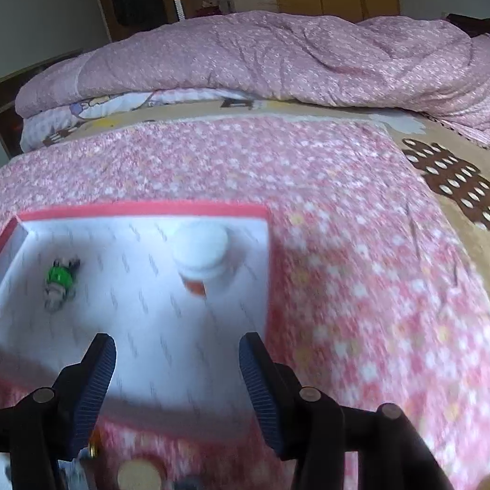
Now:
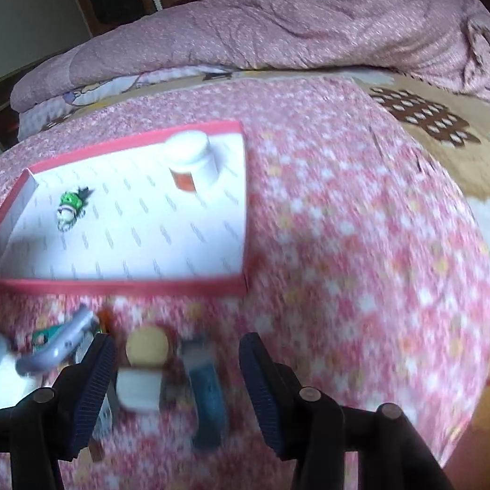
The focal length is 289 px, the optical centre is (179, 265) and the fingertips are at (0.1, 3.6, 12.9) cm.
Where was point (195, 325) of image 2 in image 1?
[189, 462]
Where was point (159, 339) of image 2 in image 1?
[151, 475]
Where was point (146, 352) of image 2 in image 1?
[137, 486]
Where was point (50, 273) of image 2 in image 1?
[37, 364]
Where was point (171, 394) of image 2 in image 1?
out of view
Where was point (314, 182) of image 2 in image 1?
[344, 303]
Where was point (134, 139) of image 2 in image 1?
[138, 205]
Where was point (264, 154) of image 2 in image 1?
[290, 249]
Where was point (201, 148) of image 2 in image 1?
[218, 254]
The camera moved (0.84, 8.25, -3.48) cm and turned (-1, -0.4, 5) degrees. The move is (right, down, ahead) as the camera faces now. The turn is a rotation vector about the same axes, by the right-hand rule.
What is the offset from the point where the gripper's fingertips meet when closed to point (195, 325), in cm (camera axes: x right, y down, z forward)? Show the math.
Match in image 1: (189, 462)
Lens distortion: too large to triangulate
Estimated depth: about 19.0 cm
Right of the camera = (x - centre x) * depth / focal length = (195 - 179) * 19.0 / 289 = 1.1 cm
Down from the camera = (y - centre y) * depth / focal length = (325 - 265) * 19.0 / 289 = 3.9 cm
Offset = (right, down, depth) - fingertips = (1.1, 3.9, 19.0) - (0.1, 3.6, 12.9) = (1.0, 0.3, 6.1) cm
Would closing now pinch that exact spot? no
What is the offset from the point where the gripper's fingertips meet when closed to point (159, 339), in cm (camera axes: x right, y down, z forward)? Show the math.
Match in image 1: (151, 475)
Lens distortion: too large to triangulate
Estimated depth: about 18.2 cm
Right of the camera = (x - centre x) * depth / focal length = (159 - 179) * 18.2 / 289 = -1.3 cm
Down from the camera = (y - centre y) * depth / focal length = (339 - 265) * 18.2 / 289 = 4.7 cm
Offset = (right, down, depth) - fingertips = (-1.3, 4.7, 18.2) - (0.1, 3.6, 12.9) = (-1.4, 1.1, 5.3) cm
Would closing now pinch that exact spot? no
